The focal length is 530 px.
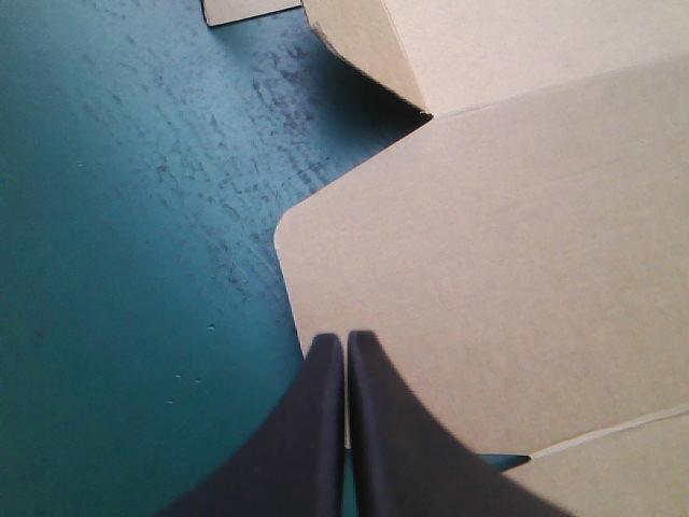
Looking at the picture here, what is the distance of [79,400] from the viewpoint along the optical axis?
10.98 inches

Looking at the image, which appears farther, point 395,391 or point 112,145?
point 112,145

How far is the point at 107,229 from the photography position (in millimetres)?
294

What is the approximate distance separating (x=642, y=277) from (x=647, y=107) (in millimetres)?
97

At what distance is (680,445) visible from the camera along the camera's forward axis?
0.898 feet

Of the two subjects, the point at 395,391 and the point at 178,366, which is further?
the point at 178,366

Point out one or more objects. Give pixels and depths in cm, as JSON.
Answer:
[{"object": "bare teal-green cover", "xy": [129, 269], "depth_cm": 29.0}]

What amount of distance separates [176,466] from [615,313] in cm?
24.2

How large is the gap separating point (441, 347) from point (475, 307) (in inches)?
1.10

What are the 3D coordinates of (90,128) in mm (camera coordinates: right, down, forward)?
(-141, -59, 304)

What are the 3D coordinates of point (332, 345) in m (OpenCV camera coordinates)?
(-0.002, 0.023, 0.108)

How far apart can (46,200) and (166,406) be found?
13.1cm

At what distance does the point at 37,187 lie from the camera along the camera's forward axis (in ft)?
0.98

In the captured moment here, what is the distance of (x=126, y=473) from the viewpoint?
10.75 inches

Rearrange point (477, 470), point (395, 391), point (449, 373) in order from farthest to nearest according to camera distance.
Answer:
point (449, 373)
point (395, 391)
point (477, 470)

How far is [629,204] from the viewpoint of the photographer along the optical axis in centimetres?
29.5

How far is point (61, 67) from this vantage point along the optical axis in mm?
310

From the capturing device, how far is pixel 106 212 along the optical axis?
0.30 m
